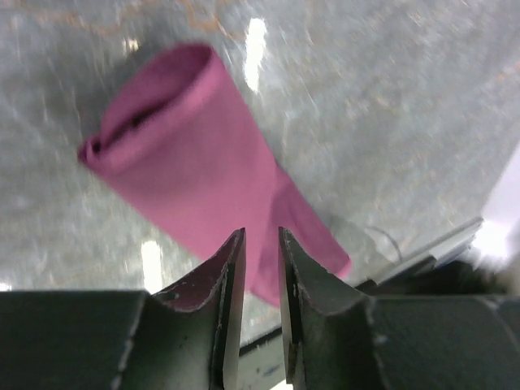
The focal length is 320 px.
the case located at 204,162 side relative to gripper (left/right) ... Left.
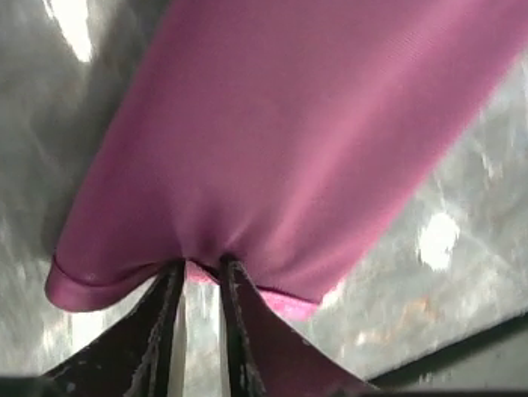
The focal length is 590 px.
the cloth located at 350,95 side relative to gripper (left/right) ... Right.
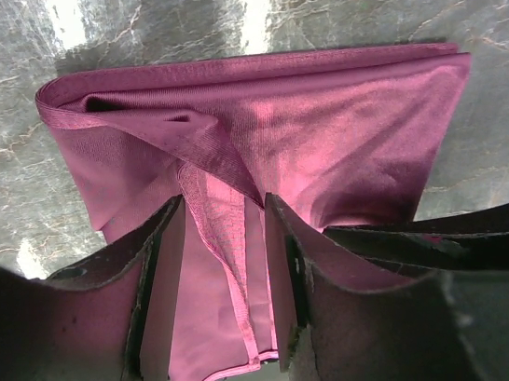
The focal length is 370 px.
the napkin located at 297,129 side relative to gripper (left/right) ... Right.
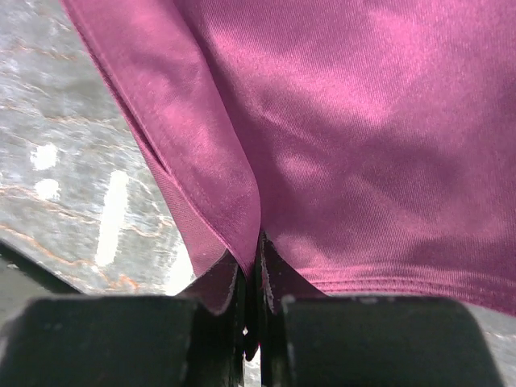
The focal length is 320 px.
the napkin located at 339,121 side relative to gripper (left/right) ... Right.
